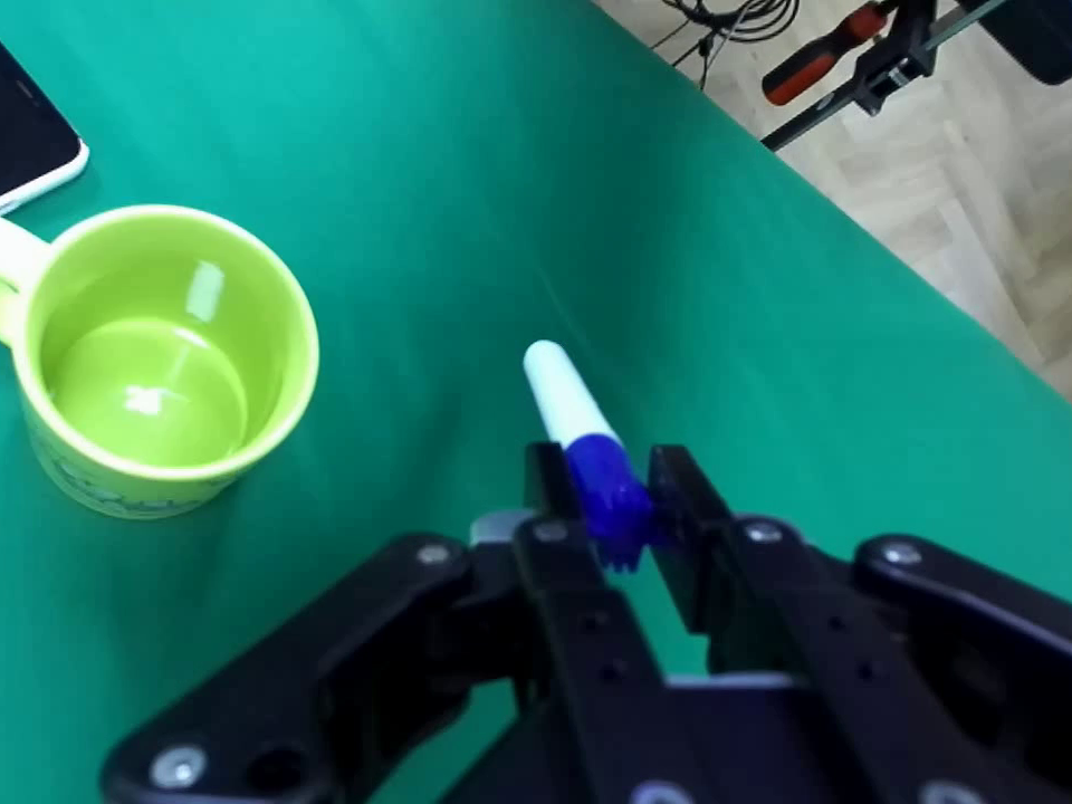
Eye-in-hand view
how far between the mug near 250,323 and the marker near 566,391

Around 138 mm.

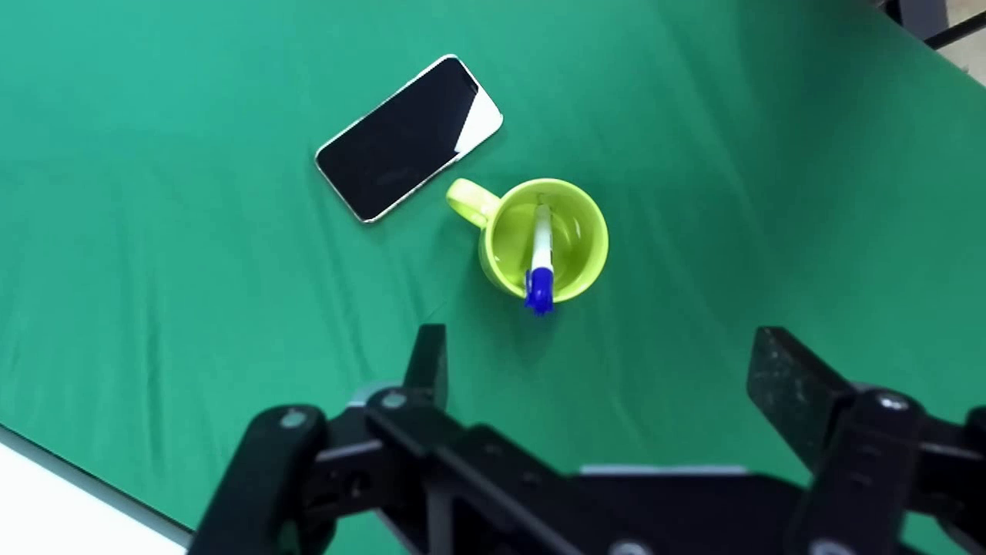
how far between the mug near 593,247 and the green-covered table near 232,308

Around 292 mm.

